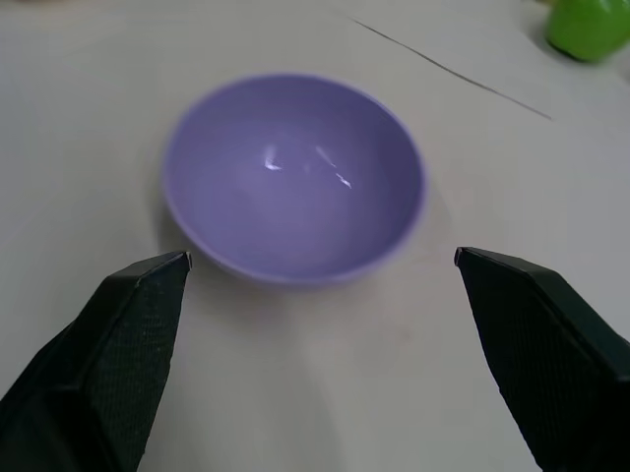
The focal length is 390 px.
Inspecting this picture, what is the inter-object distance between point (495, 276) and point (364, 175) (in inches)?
6.58

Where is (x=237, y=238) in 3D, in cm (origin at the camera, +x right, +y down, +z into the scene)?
(-4.0, 0.2, 21.5)

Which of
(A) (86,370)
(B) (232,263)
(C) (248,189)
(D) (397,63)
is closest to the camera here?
(A) (86,370)

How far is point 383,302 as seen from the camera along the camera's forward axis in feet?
0.71

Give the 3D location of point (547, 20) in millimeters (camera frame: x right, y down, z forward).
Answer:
(232, -211, 374)

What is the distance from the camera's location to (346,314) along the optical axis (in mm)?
213

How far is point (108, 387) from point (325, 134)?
21.5 cm

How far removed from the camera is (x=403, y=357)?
20.3 cm

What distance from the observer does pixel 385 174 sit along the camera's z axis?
0.763ft

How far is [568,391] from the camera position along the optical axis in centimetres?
6.2

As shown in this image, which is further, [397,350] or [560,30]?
[560,30]

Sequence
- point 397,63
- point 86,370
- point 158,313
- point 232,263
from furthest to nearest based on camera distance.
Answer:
point 397,63 → point 232,263 → point 158,313 → point 86,370

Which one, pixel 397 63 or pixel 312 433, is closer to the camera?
pixel 312 433

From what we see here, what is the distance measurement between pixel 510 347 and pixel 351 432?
131 mm

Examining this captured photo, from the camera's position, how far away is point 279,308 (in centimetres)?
21.1

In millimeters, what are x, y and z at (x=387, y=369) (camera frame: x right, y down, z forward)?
(40, 69, 200)

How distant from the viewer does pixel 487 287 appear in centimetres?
8.8

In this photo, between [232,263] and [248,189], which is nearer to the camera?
[232,263]

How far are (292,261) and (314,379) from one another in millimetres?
64

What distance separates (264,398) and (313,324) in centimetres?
4.5

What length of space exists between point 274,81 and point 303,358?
15.7 cm

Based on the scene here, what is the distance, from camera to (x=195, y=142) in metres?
0.21

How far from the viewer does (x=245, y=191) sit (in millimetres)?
234
